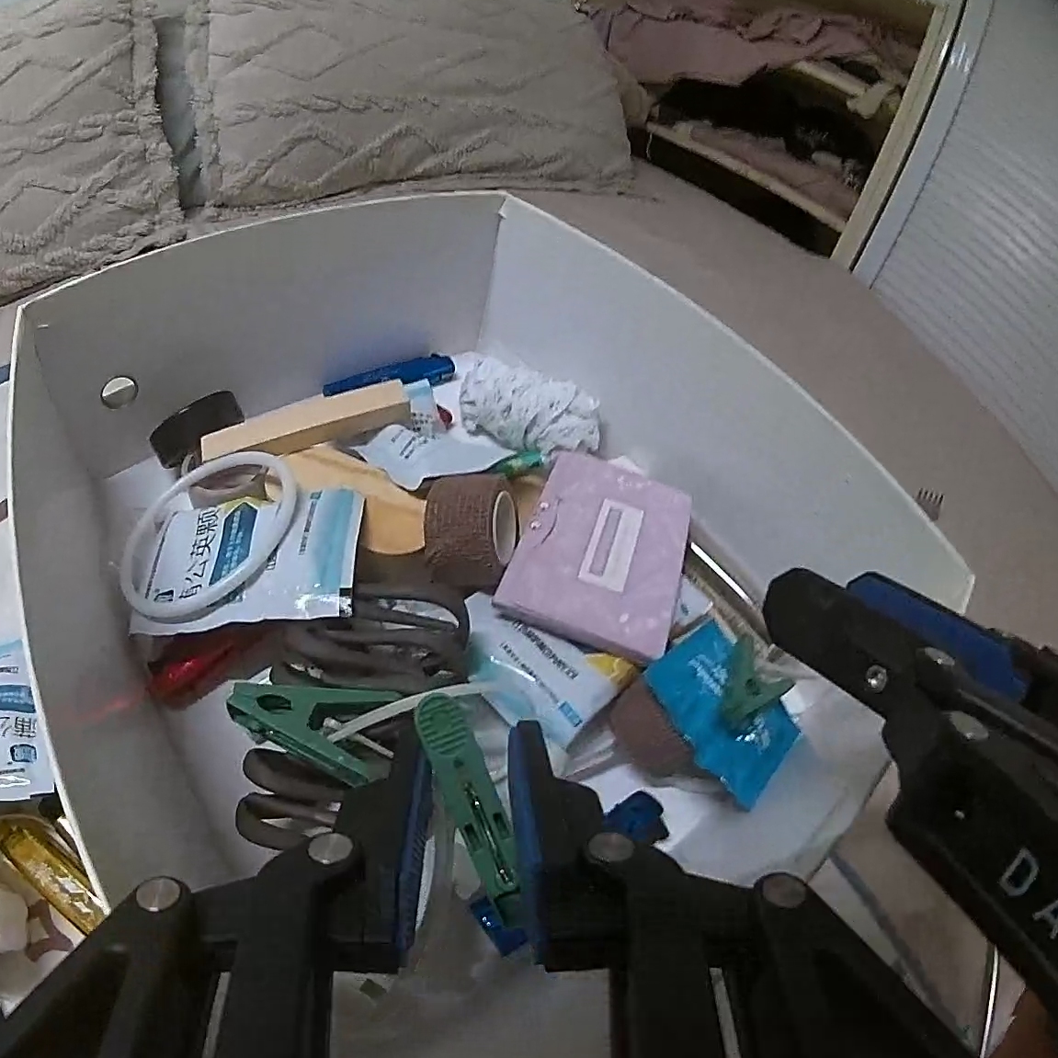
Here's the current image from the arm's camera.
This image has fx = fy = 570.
Suppose someone insists the brown tape roll at [472, 528] is not farther from the camera than the green clothes peg at [462, 776]. Are they wrong or right? wrong
Relative to the pink card pack at [600, 555], does the green clothes peg at [462, 776] belong to the background or the foreground of the shot? the foreground
Turned upside down by a half turn, would the image show the white cardboard box at [251, 270] in its right half? yes
